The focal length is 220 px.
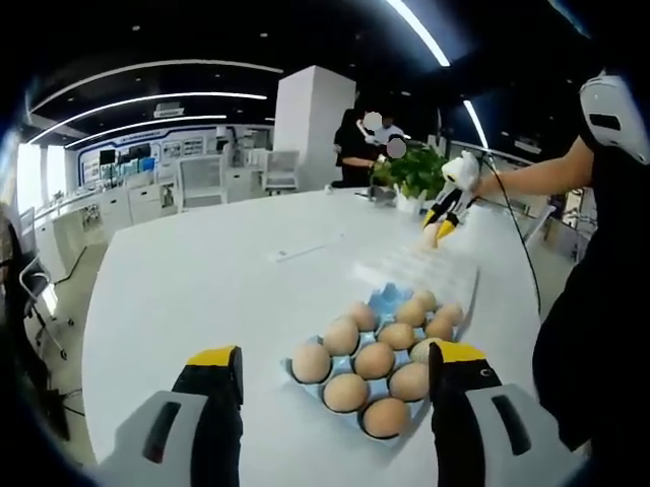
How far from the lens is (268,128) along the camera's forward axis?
217.54 inches

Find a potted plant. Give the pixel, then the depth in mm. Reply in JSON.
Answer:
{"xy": [413, 175], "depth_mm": 823}

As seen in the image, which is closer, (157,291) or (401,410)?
(401,410)

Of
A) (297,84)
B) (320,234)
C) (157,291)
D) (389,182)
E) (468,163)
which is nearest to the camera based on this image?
(157,291)

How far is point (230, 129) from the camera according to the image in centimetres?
536.2

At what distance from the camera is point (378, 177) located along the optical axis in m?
0.993

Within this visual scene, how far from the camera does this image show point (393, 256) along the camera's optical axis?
0.467 meters

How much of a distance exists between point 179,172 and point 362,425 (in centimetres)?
202.8

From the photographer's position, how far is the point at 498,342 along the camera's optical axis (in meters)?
0.260

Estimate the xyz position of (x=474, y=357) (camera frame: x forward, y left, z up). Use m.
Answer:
(0.078, -0.070, -0.054)

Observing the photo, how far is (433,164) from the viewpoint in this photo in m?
0.820

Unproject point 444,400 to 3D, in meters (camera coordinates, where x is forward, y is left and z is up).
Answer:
(0.063, -0.047, -0.064)

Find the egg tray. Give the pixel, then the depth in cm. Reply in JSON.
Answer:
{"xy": [390, 297], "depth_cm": 34.1}

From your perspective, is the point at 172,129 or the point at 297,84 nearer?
the point at 297,84

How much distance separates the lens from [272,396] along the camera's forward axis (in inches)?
7.51

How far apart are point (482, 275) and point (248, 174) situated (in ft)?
8.643

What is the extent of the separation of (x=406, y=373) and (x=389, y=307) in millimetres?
137

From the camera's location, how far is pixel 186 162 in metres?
1.423

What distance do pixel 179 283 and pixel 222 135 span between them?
6.823 metres

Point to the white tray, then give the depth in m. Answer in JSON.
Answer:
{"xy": [406, 268], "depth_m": 0.419}
